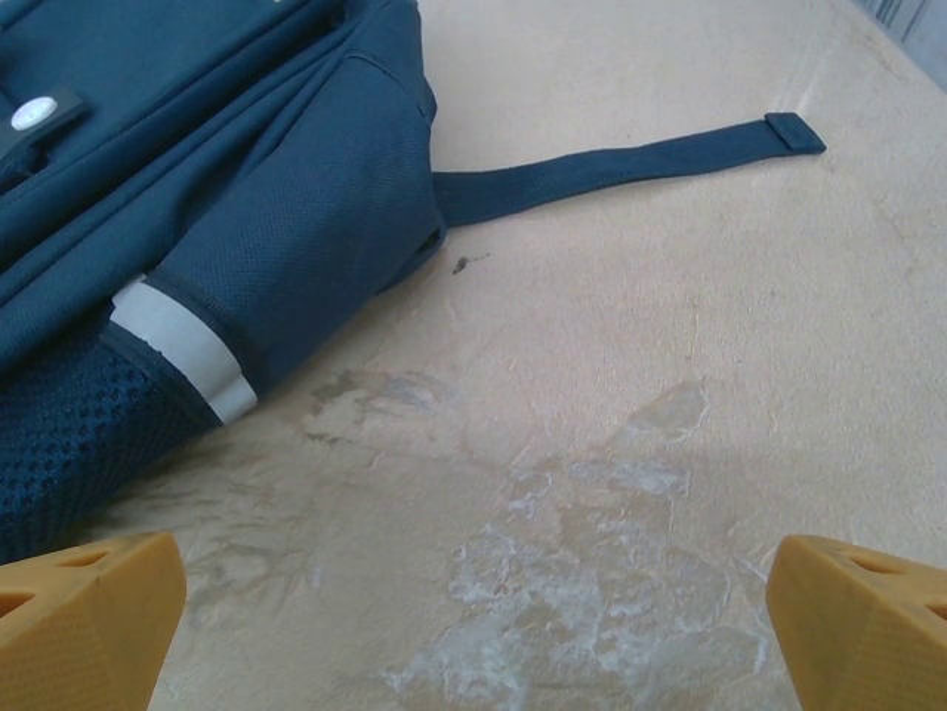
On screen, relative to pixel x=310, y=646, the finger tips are higher.
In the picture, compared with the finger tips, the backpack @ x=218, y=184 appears higher.
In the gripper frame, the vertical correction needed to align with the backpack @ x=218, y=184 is 4.6 centimeters up.
